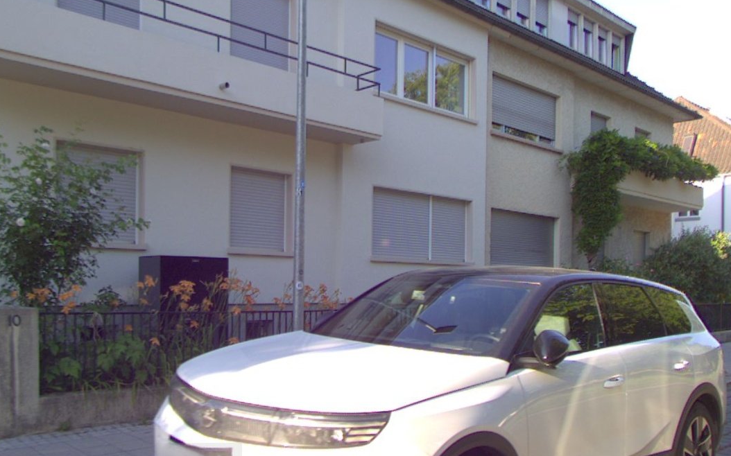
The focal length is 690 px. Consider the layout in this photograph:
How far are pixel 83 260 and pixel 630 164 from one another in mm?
14844

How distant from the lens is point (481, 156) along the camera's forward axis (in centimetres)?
1603

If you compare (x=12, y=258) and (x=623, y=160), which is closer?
(x=12, y=258)

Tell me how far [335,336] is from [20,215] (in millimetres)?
4728

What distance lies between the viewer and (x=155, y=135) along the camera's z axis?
10.1m

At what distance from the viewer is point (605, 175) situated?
18.3m

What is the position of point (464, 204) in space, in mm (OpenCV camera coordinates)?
(2134, -489, 15736)

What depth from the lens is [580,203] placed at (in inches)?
745

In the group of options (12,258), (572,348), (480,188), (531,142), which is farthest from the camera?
(531,142)

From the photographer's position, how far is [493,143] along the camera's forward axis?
1672 centimetres

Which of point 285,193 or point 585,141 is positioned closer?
point 285,193

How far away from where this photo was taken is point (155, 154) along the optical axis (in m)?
10.1

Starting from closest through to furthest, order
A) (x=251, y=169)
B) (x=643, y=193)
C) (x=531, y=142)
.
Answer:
(x=251, y=169)
(x=531, y=142)
(x=643, y=193)

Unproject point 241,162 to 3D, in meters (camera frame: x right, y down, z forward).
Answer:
(-2.06, -1.03, 11.28)

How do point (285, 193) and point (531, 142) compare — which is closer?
point (285, 193)

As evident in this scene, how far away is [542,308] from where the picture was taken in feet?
13.0

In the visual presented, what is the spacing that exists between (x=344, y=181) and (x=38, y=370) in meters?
7.60

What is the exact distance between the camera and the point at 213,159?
10879 millimetres

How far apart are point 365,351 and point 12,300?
16.3 feet

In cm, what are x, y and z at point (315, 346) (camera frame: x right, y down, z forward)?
(-27, 63, 373)

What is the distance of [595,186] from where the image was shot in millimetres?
18478

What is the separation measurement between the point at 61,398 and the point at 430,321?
11.4ft

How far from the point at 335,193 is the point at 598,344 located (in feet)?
28.9
